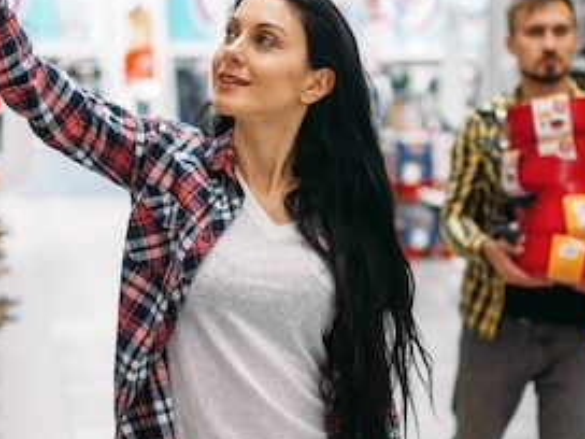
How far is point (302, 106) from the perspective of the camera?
2.11 meters

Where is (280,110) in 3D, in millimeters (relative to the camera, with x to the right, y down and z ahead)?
(-19, -180, 2059)

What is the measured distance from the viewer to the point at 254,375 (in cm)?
196

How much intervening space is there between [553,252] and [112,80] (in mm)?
14795

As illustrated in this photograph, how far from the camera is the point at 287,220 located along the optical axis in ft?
6.70

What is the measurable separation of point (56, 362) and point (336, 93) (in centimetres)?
556

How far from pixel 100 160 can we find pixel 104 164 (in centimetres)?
1

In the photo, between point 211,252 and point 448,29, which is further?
point 448,29

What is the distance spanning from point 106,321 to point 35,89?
688 cm

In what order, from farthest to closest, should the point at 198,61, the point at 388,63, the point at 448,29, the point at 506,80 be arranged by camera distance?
1. the point at 198,61
2. the point at 388,63
3. the point at 448,29
4. the point at 506,80

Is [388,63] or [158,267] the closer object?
[158,267]

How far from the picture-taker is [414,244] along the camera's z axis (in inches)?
445

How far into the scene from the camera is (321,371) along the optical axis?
6.58ft

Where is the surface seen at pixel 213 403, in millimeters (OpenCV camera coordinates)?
(-123, 289, 1950)

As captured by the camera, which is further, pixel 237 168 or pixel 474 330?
pixel 474 330

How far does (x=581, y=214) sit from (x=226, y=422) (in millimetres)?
1781

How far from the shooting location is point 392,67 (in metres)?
14.1

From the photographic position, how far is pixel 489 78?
7442 millimetres

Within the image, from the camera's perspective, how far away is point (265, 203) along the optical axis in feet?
6.71

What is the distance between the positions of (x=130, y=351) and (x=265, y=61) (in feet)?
1.71

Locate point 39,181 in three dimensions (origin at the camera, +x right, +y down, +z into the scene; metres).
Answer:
(-3.49, -0.52, 17.24)

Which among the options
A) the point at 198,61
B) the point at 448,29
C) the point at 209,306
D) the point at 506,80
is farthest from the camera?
the point at 198,61

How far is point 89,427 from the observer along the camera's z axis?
6.00 m
